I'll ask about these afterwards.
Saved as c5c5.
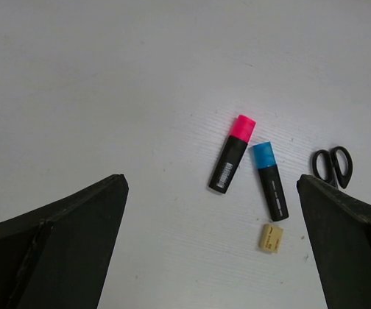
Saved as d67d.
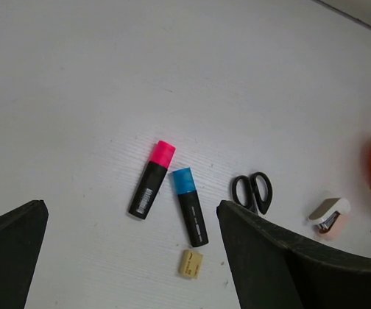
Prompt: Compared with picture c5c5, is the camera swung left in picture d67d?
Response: no

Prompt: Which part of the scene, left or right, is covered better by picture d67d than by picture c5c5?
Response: right

